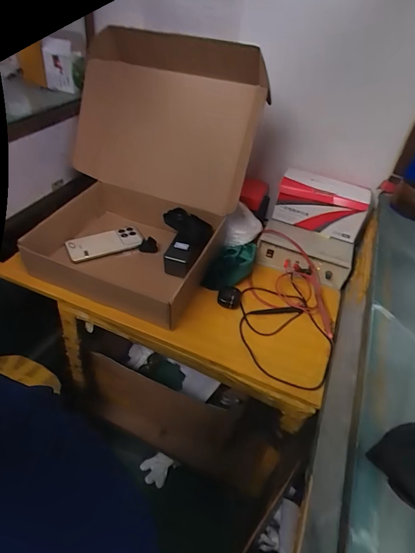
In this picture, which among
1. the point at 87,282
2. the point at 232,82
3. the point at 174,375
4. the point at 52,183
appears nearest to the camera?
the point at 87,282

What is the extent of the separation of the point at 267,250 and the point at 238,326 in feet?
0.666

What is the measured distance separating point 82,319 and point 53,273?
11.8cm

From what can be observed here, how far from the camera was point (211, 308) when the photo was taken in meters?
0.694

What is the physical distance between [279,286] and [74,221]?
513mm

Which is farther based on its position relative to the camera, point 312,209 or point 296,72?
point 296,72

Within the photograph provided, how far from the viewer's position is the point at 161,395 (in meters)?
0.832

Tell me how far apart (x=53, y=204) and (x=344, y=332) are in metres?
0.704

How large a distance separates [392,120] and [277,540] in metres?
0.983

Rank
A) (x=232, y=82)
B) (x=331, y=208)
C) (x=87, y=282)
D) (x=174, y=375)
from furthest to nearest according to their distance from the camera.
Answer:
1. (x=174, y=375)
2. (x=331, y=208)
3. (x=232, y=82)
4. (x=87, y=282)

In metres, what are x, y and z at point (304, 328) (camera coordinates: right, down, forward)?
(0.183, 0.099, 0.675)

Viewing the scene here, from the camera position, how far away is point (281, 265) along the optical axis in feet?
2.614

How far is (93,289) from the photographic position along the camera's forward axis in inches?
24.55

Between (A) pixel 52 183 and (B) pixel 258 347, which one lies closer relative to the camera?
(B) pixel 258 347

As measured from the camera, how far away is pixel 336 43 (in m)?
0.709

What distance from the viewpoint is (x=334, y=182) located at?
2.585 ft

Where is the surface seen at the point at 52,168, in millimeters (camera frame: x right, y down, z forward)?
(-363, -252, 833)

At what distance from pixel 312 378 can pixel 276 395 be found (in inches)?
2.65

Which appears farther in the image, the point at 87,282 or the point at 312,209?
the point at 312,209

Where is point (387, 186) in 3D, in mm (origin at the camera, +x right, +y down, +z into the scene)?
(370, -186, 733)

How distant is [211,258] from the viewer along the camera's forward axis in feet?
2.400

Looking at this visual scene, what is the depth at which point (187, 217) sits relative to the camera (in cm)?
75.7

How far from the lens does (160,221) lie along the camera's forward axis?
824mm
